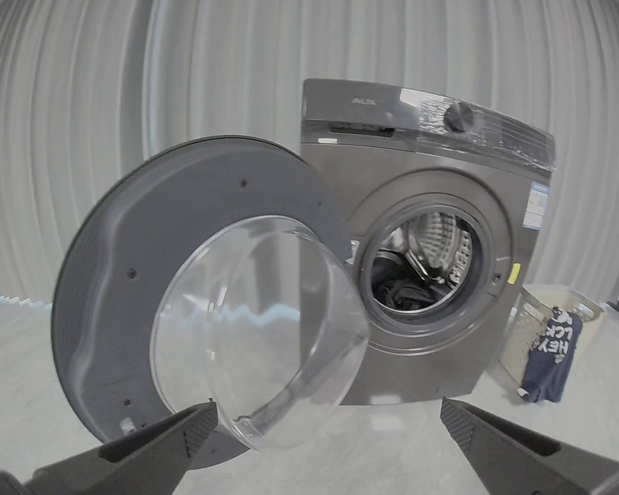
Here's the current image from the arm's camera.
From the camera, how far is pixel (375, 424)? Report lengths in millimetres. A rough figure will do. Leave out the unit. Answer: 561
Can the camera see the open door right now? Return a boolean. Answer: True
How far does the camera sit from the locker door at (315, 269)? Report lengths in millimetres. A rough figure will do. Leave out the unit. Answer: No locker door visible
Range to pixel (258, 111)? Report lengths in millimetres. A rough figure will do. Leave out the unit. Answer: 861
